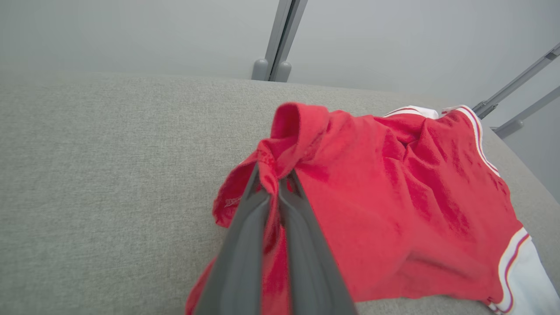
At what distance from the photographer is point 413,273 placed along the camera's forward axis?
18.4 centimetres

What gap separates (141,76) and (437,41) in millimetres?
795

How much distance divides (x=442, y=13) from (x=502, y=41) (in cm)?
30.7

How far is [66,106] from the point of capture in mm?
218

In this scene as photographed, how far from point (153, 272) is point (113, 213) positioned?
5.7cm

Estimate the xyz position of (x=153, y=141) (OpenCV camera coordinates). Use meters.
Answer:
(-0.125, -0.009, 0.213)

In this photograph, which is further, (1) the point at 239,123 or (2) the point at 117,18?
(2) the point at 117,18

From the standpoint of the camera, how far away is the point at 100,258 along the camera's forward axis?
0.14 metres

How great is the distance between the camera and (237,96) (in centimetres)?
29.4

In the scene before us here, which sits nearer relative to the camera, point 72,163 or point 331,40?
point 72,163

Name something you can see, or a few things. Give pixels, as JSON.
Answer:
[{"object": "cloth", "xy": [393, 205]}]

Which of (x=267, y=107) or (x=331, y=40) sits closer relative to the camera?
(x=267, y=107)

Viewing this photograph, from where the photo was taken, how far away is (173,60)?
536 mm

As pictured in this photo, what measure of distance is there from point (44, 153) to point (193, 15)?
0.42 meters

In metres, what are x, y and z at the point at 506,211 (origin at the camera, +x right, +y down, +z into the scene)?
(0.301, 0.080, 0.268)

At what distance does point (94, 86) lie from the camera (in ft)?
0.81

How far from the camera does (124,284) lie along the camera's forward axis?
0.14m

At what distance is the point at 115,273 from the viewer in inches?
5.56
